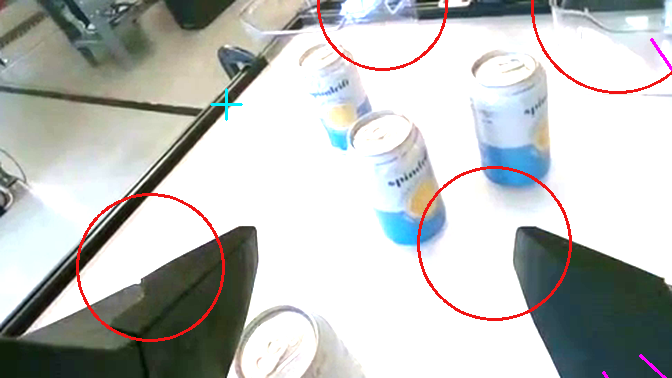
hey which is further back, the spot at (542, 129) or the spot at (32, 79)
Seen from the camera, of the spot at (542, 129) and the spot at (32, 79) the further one is the spot at (32, 79).
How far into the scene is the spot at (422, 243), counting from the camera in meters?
The range from the camera to the spot at (422, 243) is 0.427 meters.
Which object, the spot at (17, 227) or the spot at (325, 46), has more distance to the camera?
Comparing how far the spot at (17, 227) and the spot at (325, 46) are from the camera, the farther is the spot at (17, 227).
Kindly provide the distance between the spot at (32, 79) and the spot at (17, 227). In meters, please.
The Euclidean distance from the spot at (32, 79) to the spot at (17, 227) measures 2.092 meters.
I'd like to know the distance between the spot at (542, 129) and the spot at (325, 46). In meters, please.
The direct distance between the spot at (542, 129) and the spot at (325, 46) works out to 0.248 meters.
